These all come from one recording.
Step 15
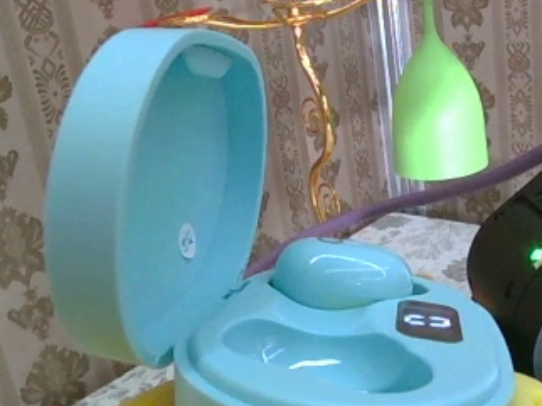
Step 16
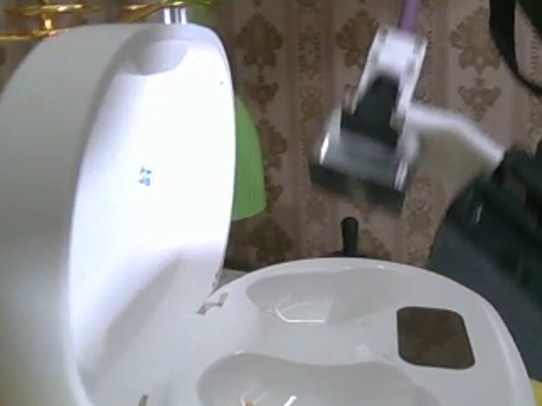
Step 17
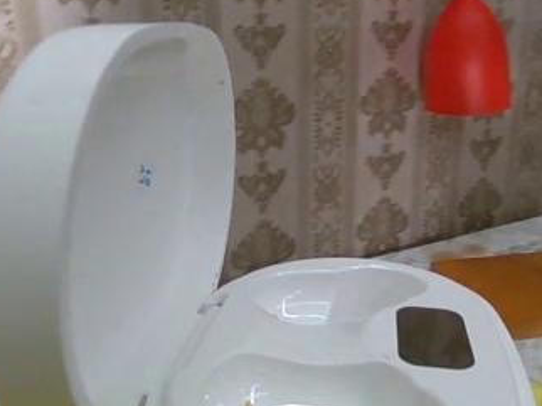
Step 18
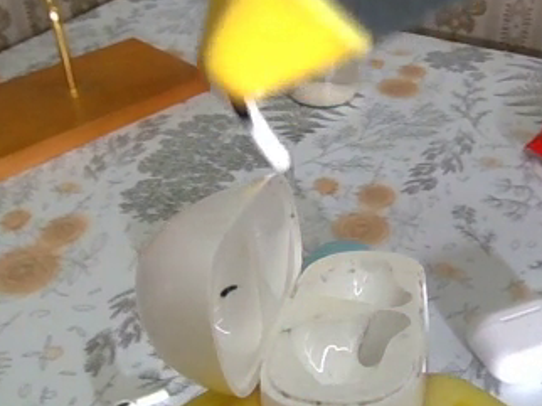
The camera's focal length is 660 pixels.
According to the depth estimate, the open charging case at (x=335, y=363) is 8.3 centimetres from the camera.
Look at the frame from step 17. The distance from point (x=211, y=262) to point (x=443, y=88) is 53.4 centimetres.
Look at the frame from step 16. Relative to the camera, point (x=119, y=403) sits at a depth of 6.6 centimetres.
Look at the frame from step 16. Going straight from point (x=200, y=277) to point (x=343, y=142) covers 15.3 centimetres.
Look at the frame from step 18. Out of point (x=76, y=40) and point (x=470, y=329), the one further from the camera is point (x=76, y=40).
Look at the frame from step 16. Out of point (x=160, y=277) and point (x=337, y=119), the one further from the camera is point (x=337, y=119).
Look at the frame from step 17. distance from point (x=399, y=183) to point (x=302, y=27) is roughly 20.5 centimetres
